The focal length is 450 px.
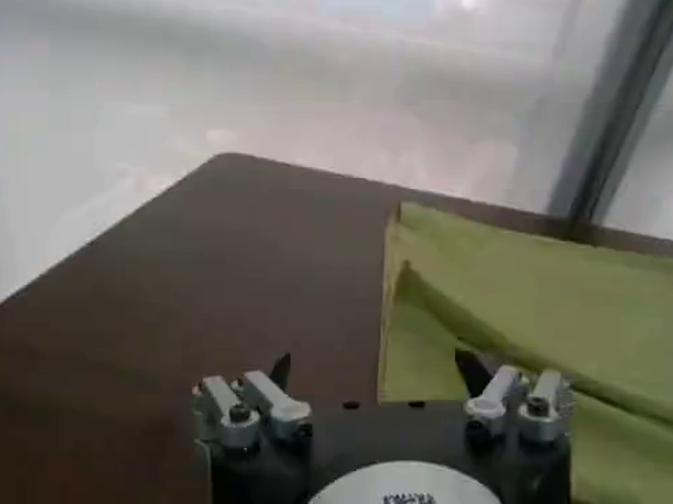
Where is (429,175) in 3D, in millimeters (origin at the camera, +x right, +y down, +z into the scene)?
(153, -125, 737)

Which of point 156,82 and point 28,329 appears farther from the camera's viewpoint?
point 156,82

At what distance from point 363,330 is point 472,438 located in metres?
0.200

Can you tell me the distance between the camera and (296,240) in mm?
429

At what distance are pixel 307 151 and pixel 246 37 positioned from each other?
0.191m

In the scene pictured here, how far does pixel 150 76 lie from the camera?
730 mm

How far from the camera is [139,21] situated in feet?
2.274

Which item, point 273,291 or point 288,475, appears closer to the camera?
point 288,475

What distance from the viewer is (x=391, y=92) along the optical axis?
26.94 inches

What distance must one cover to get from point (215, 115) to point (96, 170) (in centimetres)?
26.1

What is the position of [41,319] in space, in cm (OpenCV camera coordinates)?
(-19.0, 4.4, 29.7)

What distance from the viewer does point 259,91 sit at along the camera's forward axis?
28.09 inches

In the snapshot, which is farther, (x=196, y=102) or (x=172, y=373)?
(x=196, y=102)

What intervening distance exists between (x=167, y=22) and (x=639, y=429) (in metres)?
0.758

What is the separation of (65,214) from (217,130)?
37.4 centimetres

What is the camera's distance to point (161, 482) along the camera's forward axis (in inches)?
8.28

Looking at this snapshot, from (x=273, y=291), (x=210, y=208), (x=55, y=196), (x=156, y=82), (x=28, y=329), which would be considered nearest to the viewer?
(x=28, y=329)

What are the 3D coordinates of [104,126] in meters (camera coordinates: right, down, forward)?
(-0.395, -0.214, 0.784)

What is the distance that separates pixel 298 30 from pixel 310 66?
0.051m

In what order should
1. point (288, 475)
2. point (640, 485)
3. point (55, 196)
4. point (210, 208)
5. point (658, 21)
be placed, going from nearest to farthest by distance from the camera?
point (288, 475)
point (640, 485)
point (210, 208)
point (658, 21)
point (55, 196)

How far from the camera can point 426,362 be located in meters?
0.300

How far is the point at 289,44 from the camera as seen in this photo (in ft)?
2.211

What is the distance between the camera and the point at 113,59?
0.727 metres
